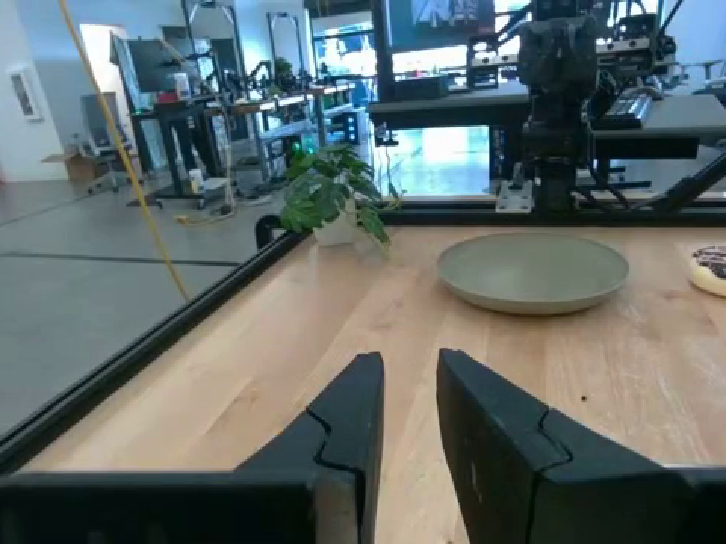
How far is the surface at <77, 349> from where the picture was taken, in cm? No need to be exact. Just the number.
206
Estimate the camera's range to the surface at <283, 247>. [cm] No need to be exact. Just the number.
71
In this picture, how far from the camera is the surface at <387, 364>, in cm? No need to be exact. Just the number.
42
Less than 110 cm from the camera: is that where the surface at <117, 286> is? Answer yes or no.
no
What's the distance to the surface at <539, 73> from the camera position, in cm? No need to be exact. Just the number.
50
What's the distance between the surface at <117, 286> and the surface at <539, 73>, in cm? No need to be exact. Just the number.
267
